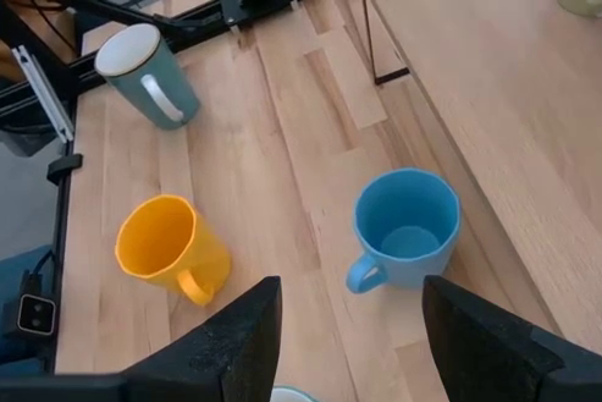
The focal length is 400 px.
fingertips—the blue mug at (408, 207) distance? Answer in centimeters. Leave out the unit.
29.0

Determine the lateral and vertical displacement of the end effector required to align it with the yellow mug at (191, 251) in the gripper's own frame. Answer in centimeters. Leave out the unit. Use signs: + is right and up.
(-13.1, -10.0)

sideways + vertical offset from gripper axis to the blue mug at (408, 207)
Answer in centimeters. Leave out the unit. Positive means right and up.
(7.7, -6.4)

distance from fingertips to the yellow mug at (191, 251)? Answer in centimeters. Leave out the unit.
29.7

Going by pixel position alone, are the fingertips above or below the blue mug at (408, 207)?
below

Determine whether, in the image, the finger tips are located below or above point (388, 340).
above

